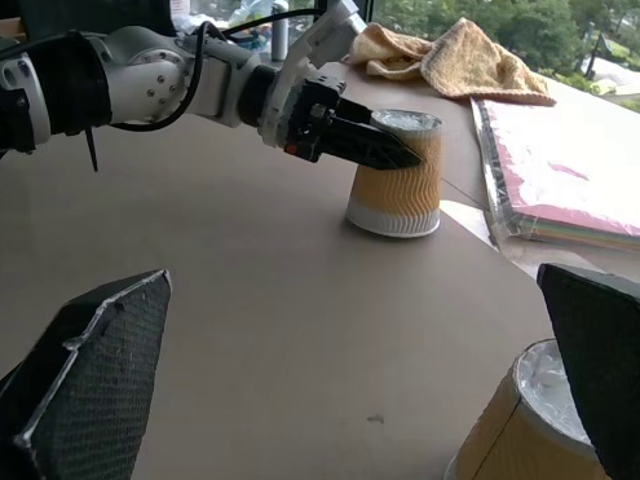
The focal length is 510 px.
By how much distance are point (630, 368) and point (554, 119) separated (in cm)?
59.5

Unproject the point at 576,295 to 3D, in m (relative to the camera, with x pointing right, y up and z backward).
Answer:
(0.045, -0.010, -0.090)

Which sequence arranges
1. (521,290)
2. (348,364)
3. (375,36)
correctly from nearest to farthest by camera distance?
(348,364) → (521,290) → (375,36)

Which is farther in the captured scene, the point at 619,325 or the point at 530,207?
the point at 530,207

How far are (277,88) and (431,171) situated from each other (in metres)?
0.135

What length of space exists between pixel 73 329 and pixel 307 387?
0.229m

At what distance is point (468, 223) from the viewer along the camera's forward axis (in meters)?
0.428

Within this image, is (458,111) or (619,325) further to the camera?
(458,111)

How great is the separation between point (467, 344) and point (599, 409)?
0.243 metres

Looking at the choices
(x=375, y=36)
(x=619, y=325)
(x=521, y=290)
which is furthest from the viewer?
(x=375, y=36)

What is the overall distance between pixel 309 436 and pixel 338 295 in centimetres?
10.8

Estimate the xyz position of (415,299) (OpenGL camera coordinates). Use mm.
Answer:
(65, -41, -349)

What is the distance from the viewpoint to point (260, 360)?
0.299 m

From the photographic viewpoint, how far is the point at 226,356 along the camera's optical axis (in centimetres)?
29.9

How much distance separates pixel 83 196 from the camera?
16.65 inches

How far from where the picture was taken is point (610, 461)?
0.081 metres

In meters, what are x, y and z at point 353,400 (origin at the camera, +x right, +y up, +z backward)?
(0.018, -0.088, -0.279)

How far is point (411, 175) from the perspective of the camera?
393 mm

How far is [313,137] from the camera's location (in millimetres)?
373

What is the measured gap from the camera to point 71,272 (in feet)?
1.135

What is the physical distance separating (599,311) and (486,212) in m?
0.378

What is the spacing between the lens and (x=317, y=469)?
0.804 ft

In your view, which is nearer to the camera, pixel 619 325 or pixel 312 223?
pixel 619 325
